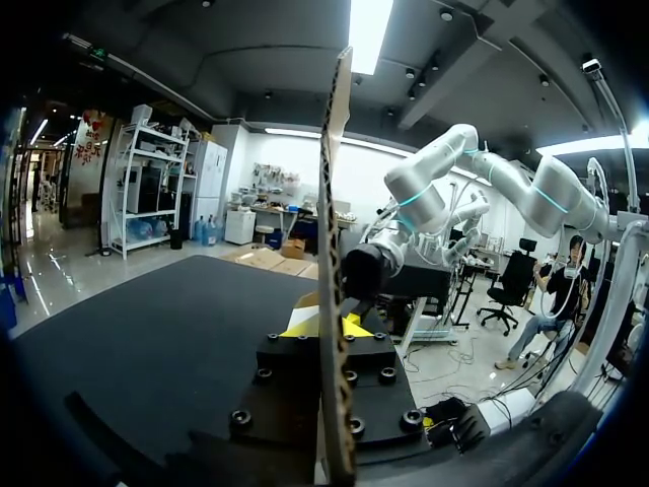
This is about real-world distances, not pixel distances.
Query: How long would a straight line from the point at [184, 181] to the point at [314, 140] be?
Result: The actual distance between the point at [184, 181] and the point at [314, 140] is close to 3.14m.
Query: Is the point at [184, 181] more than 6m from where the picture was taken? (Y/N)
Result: N.
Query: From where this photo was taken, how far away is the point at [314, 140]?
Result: The z-distance from the camera to the point at [314, 140] is 4.84m.
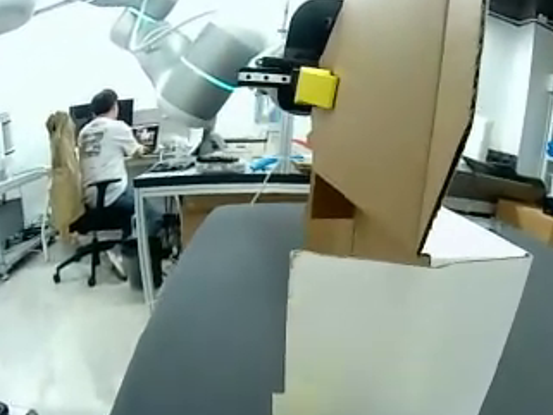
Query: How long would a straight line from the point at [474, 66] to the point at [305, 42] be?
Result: The actual distance between the point at [474, 66] and the point at [305, 42] is close to 0.26m.
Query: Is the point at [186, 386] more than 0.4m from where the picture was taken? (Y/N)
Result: N.
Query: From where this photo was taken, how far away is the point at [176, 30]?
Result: The z-distance from the camera to the point at [176, 30] is 0.53m.
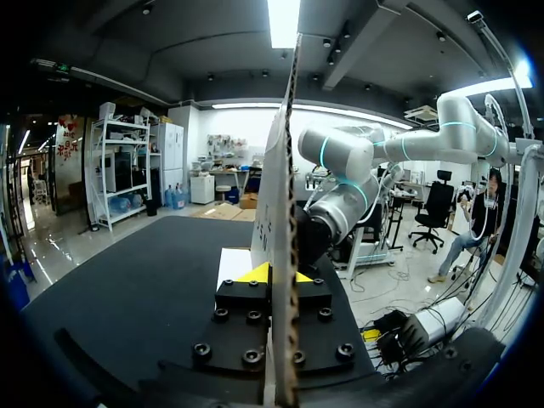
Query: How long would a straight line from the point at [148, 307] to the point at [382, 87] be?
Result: The actual distance between the point at [148, 307] and the point at [382, 87] is close to 5.77m.
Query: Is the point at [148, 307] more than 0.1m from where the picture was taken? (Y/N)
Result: Y.
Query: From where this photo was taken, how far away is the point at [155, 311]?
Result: The z-distance from the camera to the point at [155, 311] is 0.22m.
